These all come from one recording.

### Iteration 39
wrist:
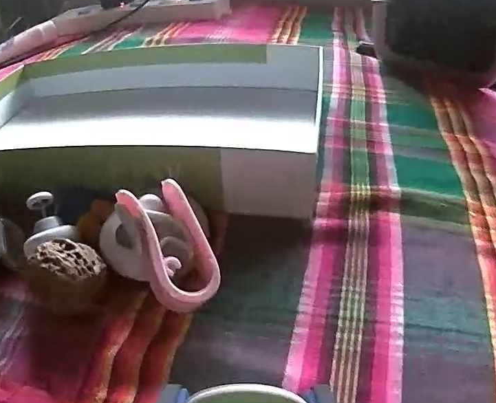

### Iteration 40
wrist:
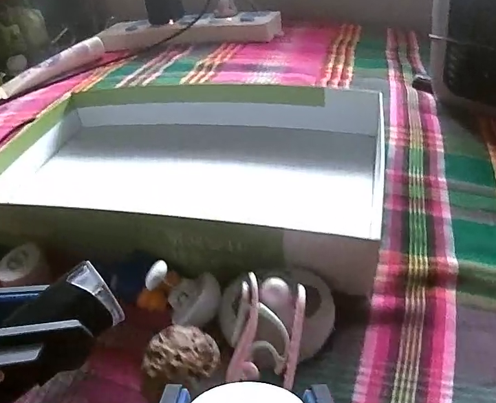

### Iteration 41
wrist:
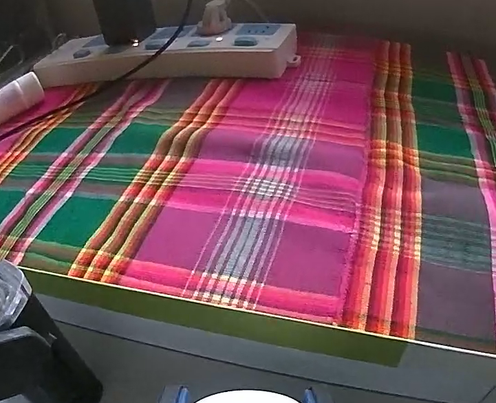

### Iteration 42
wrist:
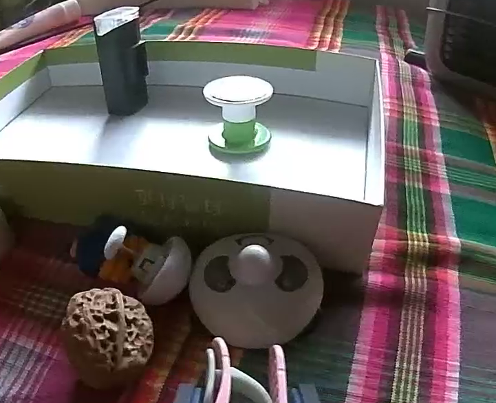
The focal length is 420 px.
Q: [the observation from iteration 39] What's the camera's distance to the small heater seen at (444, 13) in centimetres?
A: I'd estimate 30 centimeters.
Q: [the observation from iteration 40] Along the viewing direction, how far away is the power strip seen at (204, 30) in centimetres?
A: About 51 centimeters.
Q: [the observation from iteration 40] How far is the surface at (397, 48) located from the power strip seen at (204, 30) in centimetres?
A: I'd say 24 centimeters.
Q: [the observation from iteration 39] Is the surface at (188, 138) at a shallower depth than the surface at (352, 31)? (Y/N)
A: Y
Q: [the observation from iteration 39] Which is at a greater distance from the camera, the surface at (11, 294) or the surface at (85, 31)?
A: The surface at (85, 31), I'd say.
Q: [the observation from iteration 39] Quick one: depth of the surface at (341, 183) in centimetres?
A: The camera is 21 centimeters from the surface at (341, 183).
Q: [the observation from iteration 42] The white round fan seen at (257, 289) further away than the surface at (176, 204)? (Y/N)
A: N
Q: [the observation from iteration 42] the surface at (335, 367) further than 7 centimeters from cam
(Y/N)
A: Y
